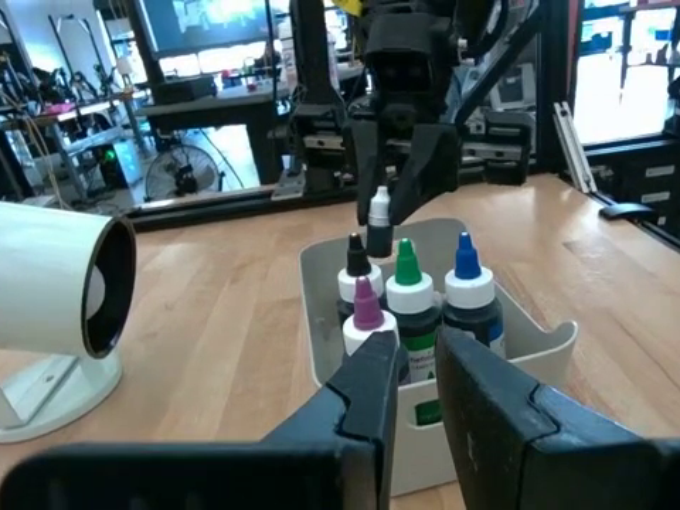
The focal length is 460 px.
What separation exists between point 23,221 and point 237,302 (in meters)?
0.21

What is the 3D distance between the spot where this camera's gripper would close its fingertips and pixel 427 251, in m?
0.27

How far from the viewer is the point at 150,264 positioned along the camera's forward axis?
626 mm

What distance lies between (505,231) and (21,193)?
4.17 meters

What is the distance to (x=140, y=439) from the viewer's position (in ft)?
1.07

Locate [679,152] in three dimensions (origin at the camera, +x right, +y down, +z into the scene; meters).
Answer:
(0.539, -0.164, 0.692)

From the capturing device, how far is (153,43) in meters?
1.14

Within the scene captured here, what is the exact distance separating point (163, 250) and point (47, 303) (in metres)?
0.37

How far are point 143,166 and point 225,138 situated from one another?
42.21 inches

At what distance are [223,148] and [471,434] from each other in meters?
3.62

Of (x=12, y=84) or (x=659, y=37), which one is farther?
(x=12, y=84)

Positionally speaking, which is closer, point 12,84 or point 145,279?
point 145,279

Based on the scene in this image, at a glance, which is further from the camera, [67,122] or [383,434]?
[67,122]

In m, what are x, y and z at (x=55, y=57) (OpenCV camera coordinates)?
(-2.345, -1.637, 3.949)

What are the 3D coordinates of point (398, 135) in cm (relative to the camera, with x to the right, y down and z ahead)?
(4.5, -9.0, 34.6)

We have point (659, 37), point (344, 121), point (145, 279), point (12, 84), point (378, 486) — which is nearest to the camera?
point (378, 486)

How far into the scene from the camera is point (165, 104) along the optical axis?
1223 millimetres

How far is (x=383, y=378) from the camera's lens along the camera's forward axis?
0.254ft

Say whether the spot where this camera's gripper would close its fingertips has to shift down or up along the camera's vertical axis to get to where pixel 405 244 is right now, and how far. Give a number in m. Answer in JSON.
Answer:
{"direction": "up", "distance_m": 0.026}

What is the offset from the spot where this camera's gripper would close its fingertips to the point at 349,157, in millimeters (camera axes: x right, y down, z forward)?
(-10, -93, 237)

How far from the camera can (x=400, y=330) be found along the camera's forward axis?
0.26 metres

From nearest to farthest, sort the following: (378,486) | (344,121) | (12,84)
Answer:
(378,486) < (344,121) < (12,84)

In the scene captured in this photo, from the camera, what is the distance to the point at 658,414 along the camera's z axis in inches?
10.40

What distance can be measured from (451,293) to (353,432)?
0.691 feet

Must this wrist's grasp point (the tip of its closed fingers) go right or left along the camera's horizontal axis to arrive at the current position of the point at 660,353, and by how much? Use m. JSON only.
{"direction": "right", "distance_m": 0.211}

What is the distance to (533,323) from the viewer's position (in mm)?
272

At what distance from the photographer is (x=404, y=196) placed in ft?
0.99
